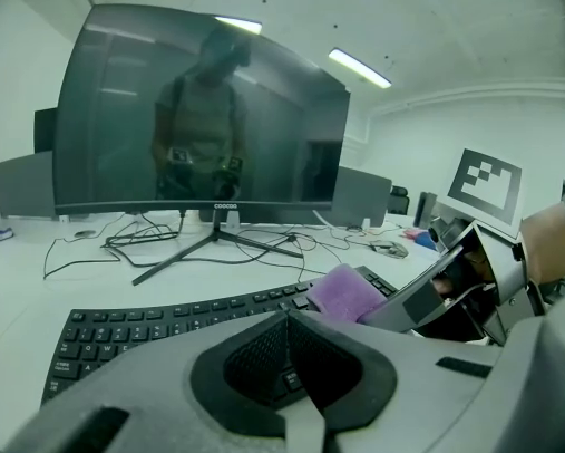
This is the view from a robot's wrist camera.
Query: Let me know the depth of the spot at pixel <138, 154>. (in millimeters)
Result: 202mm
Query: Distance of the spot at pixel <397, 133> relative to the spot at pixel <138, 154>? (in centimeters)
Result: 418.9cm
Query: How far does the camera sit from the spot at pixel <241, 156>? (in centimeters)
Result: 30.0cm
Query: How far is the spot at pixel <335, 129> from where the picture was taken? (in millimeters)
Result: 406mm
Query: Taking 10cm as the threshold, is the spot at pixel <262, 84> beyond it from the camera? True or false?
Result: true
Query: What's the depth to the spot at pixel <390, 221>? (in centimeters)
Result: 101.2cm
